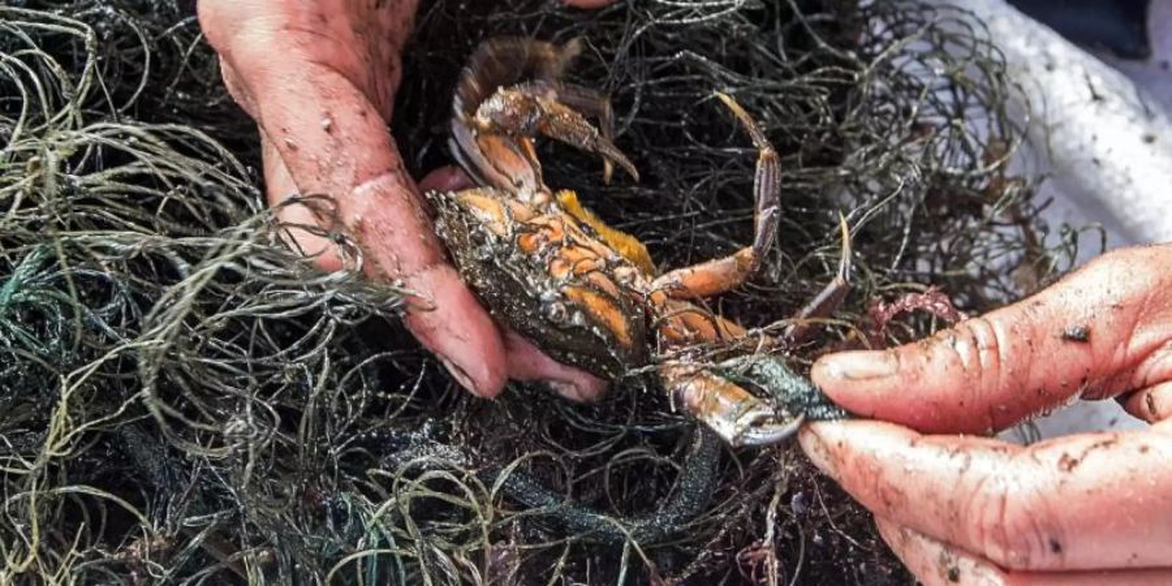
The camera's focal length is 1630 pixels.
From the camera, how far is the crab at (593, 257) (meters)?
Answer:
0.327m.
